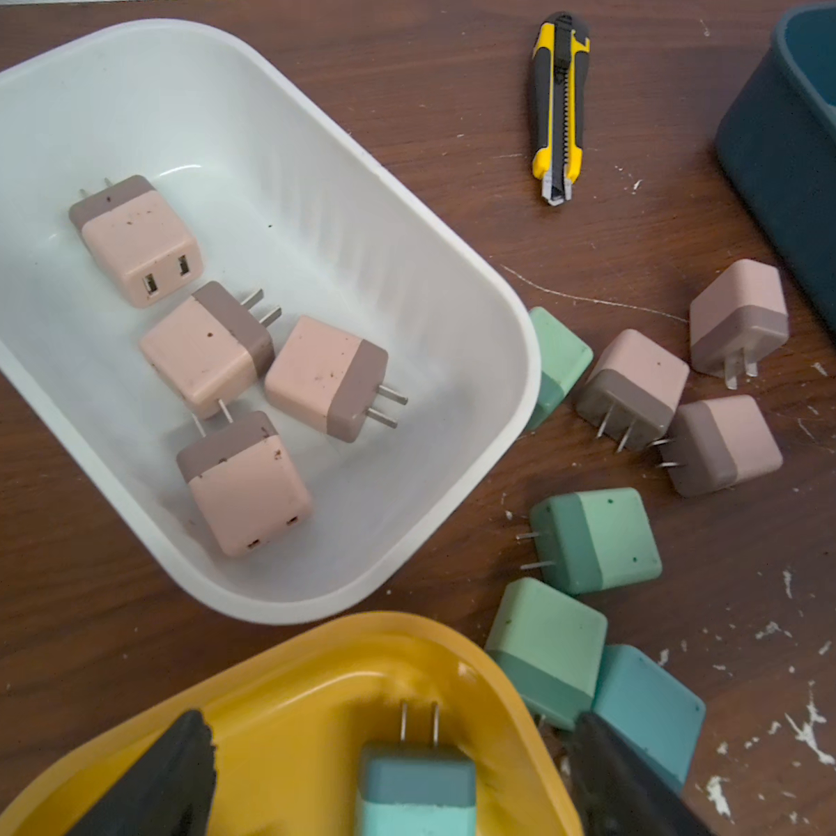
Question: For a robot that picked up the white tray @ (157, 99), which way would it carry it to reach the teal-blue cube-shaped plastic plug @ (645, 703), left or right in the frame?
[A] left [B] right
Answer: B

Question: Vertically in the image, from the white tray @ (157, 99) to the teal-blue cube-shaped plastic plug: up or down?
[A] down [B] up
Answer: A

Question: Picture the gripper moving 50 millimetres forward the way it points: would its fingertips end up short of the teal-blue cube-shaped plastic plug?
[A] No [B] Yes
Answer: B

